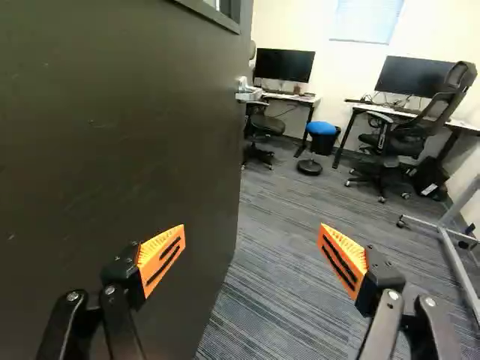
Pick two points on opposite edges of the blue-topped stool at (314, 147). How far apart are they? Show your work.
Real size ≈ 62.0 cm
Opposite edges: (304, 173), (326, 121)
Size in pixels = √((326 − 304)² + (173 − 121)²) = 56 px
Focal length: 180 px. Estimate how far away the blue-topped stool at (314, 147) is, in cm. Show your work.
Distance from the camera = focal length × real size / size in pixels = 180 × 62.0 / 56 = 199.3 cm
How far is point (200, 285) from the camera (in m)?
0.608
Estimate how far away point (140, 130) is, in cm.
22.0
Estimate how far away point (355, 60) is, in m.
2.241
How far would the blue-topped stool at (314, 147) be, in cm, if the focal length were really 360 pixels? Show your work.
Distance from the camera = focal length × real size / size in pixels = 360 × 62.0 / 56 = 398.6 cm
